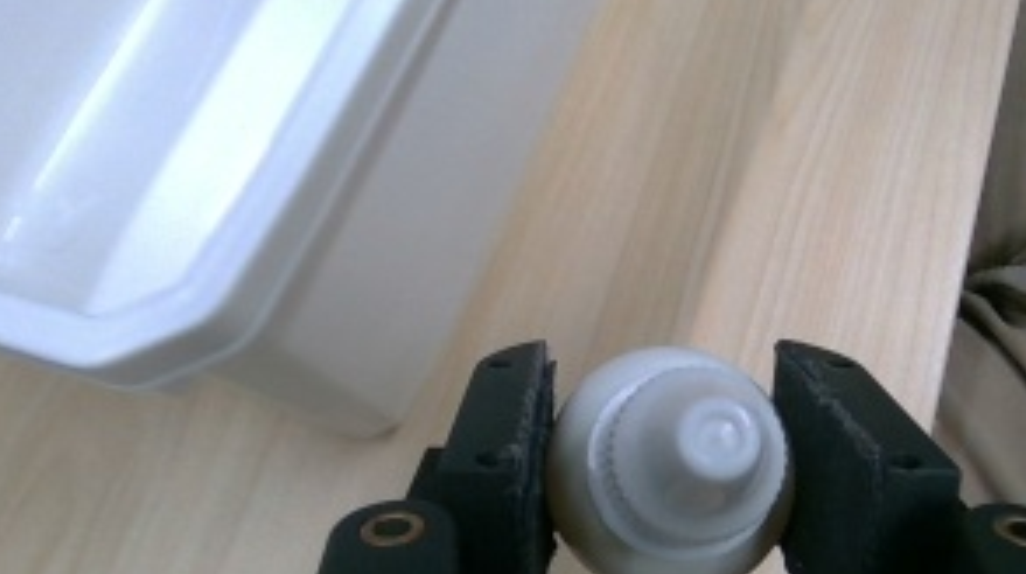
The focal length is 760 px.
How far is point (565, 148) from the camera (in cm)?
25.8
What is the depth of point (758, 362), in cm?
23.6
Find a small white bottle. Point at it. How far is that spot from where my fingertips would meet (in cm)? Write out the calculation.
Where the fingertips would meet: at (660, 404), depth ≈ 11.4 cm
Small white bottle: at (667, 474), depth ≈ 8.1 cm
Ahead = object depth − fingertip depth = 8.1 − 11.4 = -3.3 cm
Right of the fingertips ≈ -0.2 cm
Down from the fingertips ≈ 0.5 cm
Straight-line distance = √(ahead² + right² + down²) = √((-3.3)² + (-0.2)² + 0.5²) = 3.3 cm
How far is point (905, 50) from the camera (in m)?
0.266
